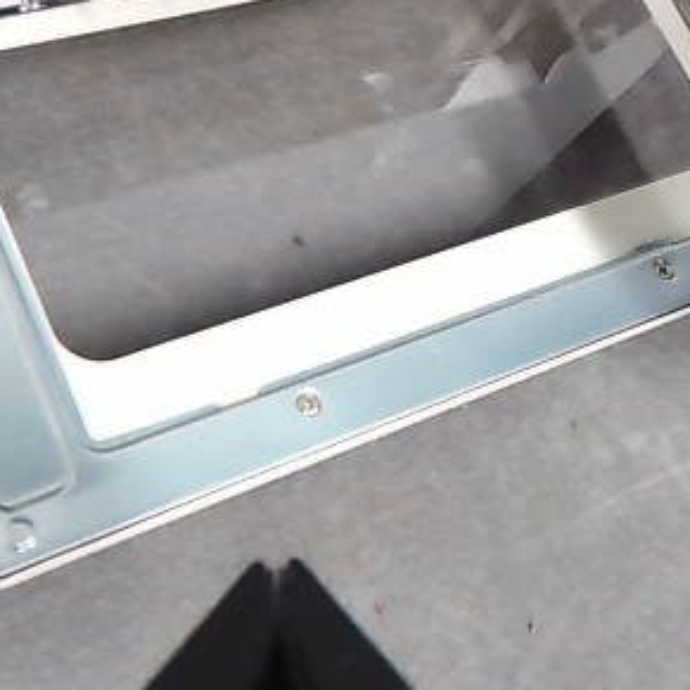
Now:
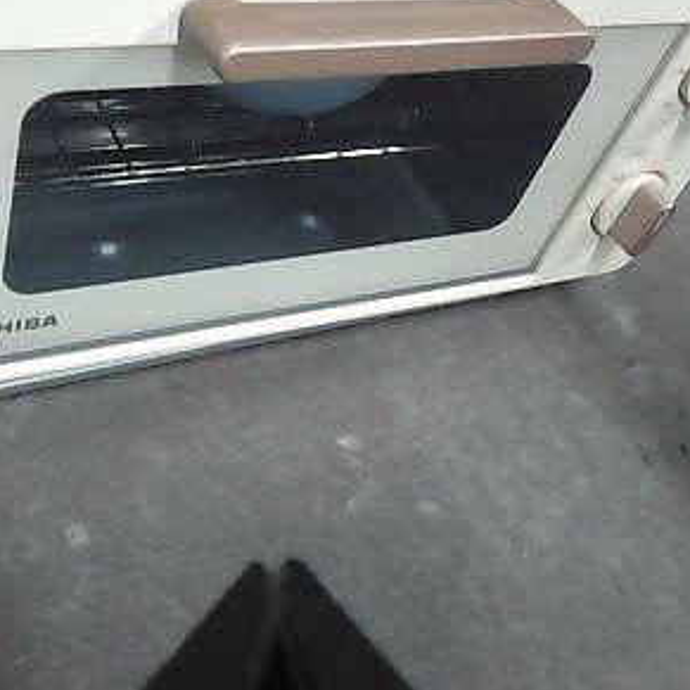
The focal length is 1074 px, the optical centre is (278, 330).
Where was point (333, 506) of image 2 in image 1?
[357, 164]
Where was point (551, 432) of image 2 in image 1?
[626, 69]
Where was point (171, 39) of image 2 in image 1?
out of view
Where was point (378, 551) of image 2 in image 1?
[411, 222]
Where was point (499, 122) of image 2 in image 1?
out of view
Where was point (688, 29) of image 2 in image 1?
out of view
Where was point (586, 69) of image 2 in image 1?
out of view
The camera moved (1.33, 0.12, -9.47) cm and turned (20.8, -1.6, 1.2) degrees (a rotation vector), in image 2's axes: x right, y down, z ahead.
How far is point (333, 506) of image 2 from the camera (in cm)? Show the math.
Same point in image 1: (357, 164)
Lens distortion: small
Without the rotation = (357, 164) rotated by (-20.8, 1.6, -1.2) degrees = (389, 557)
Disparity in x = 389 − 333 = 56 px
Pixels from centre = 389 − 278 = 111 px
Depth = (focal length × move right − pixels from centre × move ahead) ÷ disparity = (1074 × 1.33 − 111 × (-9.47)) ÷ 56 = (1428.42 − (-1051.17)) ÷ 56 = 2479.59 ÷ 56 = 44.3 cm
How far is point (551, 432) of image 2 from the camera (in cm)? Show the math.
Same point in image 1: (626, 69)
Lens distortion: small
Without the rotation = (626, 69) rotated by (-20.8, 1.6, -1.2) degrees = (650, 457)
Disparity in x = 650 − 551 = 99 px
Pixels from centre = 650 − 278 = 372 px
Depth = (focal length × move right − pixels from centre × move ahead) ÷ disparity = (1074 × 1.33 − 372 × (-9.47)) ÷ 99 = (1428.42 − (-3522.84)) ÷ 99 = 4951.26 ÷ 99 = 50.0 cm
